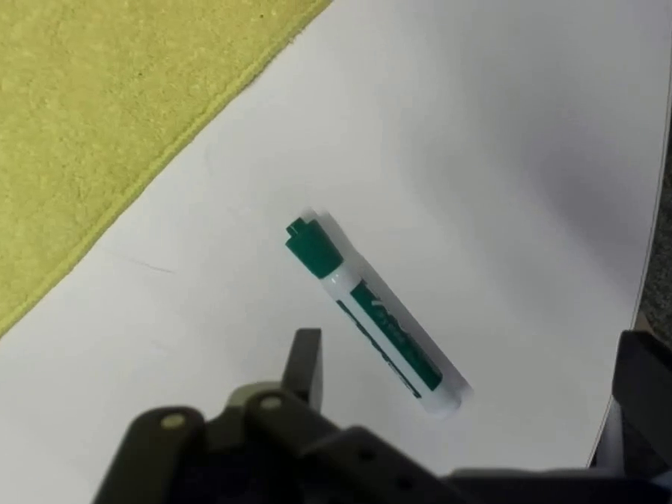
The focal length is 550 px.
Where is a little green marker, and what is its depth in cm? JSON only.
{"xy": [375, 329], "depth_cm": 25.6}
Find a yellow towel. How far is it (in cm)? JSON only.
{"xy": [35, 149], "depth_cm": 24.9}
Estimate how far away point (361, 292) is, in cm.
25.2
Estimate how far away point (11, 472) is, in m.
0.298
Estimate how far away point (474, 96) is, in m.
0.246
